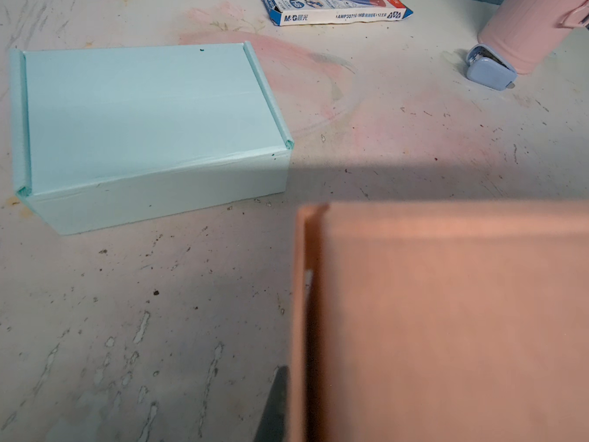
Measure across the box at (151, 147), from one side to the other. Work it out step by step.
Real span ≈ 11.4 cm
Edge pixels: (149, 47), (154, 216)
Apparent span = √((154 - 149)² + (216 - 47)²) = 169 px
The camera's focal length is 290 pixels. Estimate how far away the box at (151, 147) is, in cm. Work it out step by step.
Depth = focal length × real span / apparent span = 290 × 11.4 / 169 = 19.6 cm
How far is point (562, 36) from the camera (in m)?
0.374
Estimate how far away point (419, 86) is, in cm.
34.5
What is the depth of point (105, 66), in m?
0.195
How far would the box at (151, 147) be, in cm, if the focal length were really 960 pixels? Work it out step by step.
Depth = focal length × real span / apparent span = 960 × 11.4 / 169 = 64.8 cm
